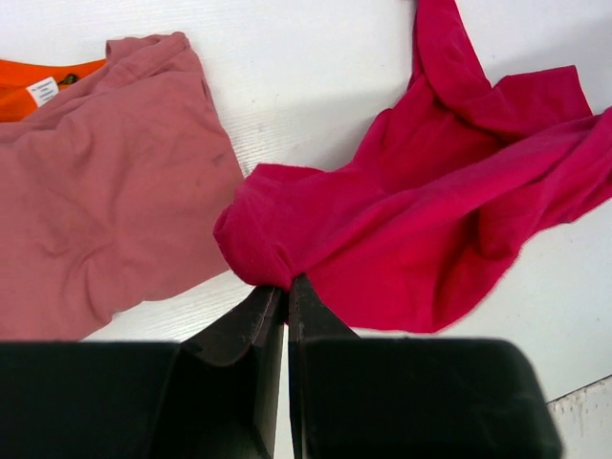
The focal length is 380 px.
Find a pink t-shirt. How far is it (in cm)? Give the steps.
Position in the image: (120, 174)
Opposite edges: (121, 40), (121, 310)
Apparent span = 310 − 40 = 270 px
Physical span ≈ 24.4 cm
Distance = focal length × physical span / apparent span = 380 × 24.4 / 270 = 34.3 cm
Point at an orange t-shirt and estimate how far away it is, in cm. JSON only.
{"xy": [17, 76], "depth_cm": 33.2}
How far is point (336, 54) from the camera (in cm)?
40.7
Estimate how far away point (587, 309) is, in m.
0.526
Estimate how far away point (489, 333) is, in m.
0.491
